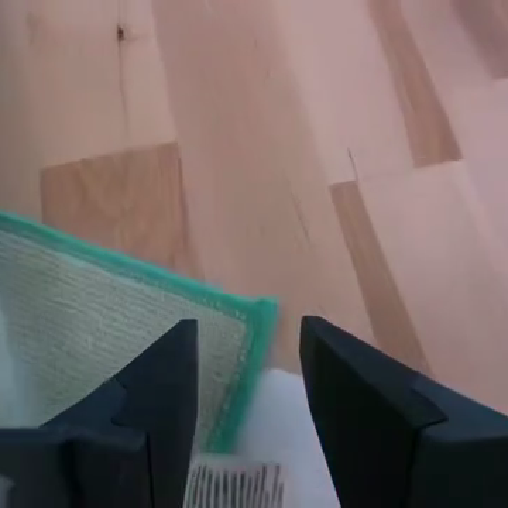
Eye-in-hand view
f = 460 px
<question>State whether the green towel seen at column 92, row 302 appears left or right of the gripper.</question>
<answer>left</answer>
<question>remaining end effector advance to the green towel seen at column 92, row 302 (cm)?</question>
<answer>approx. 2.5 cm</answer>
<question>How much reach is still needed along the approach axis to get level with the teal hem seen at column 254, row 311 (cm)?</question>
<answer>approx. 2.1 cm</answer>
